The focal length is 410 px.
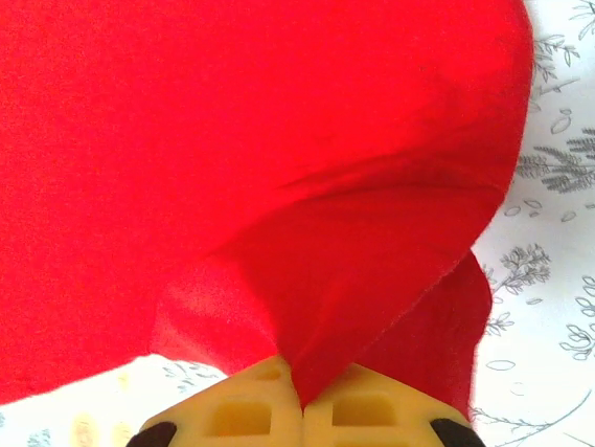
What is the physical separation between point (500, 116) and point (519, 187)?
0.03 meters

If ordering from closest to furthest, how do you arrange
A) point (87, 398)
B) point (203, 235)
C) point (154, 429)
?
point (154, 429) → point (203, 235) → point (87, 398)

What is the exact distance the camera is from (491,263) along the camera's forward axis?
0.18m

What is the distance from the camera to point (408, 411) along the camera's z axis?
6.6cm

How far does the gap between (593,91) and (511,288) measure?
0.09m

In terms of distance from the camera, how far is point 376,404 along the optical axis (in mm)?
72

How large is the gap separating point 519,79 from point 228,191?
14.8cm

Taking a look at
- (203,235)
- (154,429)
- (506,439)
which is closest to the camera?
(154,429)

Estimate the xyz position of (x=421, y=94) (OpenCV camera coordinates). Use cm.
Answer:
(5.8, -6.0, 18.8)

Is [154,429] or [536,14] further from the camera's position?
[536,14]

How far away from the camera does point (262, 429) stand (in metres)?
0.07

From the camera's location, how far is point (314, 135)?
205mm

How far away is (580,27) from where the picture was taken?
17.6 centimetres

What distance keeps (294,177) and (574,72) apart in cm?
13.4

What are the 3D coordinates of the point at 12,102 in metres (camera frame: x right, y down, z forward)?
(-0.151, -0.064, 0.212)

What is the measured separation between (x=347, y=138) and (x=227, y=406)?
0.503 ft

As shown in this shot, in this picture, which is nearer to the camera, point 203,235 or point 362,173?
point 362,173

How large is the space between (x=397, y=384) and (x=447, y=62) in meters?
0.16

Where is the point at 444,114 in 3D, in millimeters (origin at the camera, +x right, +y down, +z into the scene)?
(67, -49, 183)

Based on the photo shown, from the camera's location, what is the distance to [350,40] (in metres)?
0.20

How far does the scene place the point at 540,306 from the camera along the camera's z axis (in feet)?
0.57

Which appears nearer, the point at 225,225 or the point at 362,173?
the point at 362,173

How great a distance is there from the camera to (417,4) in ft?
0.62
